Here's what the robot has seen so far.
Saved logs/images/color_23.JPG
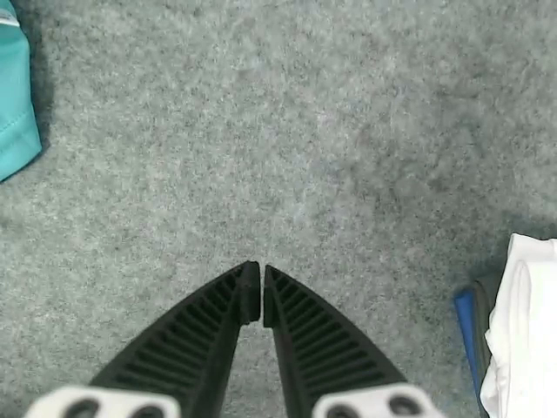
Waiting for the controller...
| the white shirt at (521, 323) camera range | 7.7 inches. |
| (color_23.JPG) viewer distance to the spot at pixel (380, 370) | 3.4 inches. |
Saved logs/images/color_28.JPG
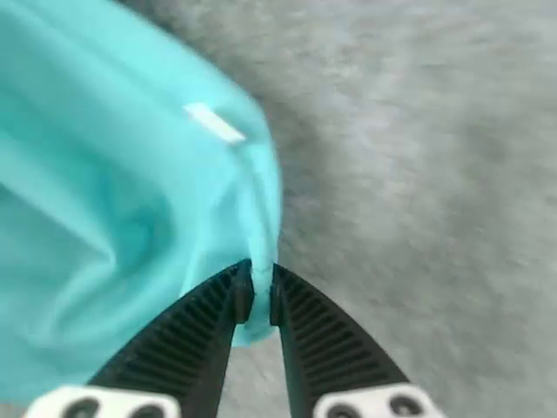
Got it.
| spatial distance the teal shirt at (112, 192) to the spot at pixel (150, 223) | 0.7 inches. |
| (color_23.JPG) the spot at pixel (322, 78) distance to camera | 8.1 inches. |
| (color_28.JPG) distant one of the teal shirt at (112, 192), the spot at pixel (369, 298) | The spot at pixel (369, 298). |
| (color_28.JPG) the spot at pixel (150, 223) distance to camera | 5.6 inches. |
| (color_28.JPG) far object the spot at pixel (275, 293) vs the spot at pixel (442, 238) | The spot at pixel (442, 238). |
